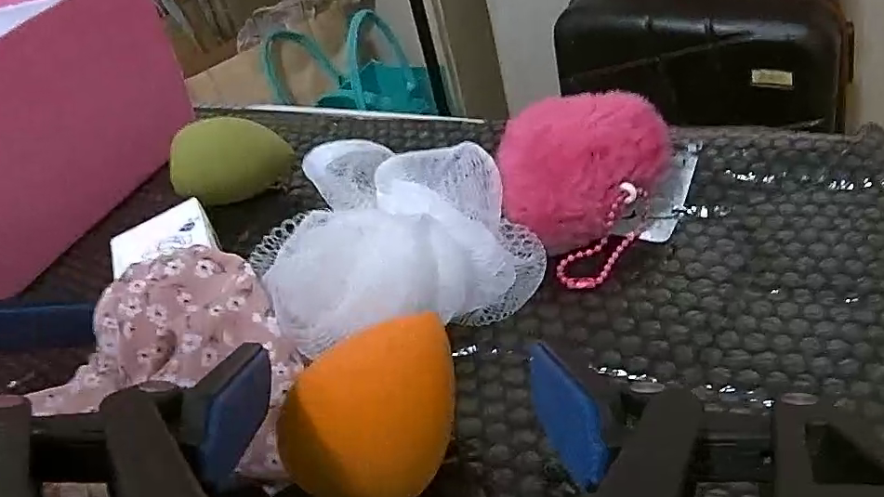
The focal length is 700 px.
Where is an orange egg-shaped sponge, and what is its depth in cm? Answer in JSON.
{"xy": [368, 415], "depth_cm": 14.6}
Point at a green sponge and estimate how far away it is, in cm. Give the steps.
Location: (228, 160)
Opposite edges: (168, 169), (292, 149)
Size in the image = √((292 - 168)² + (169 - 149)²) = 126 px
Real size ≈ 5.7 cm
Depth = focal length · real size / size in the image = 700 · 5.7 / 126 = 31.7 cm
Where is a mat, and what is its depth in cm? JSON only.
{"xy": [779, 264], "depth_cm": 19.7}
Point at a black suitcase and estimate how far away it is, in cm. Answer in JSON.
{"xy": [695, 52], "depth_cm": 70.5}
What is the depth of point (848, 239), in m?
0.195
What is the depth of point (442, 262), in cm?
18.6
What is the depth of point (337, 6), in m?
1.288
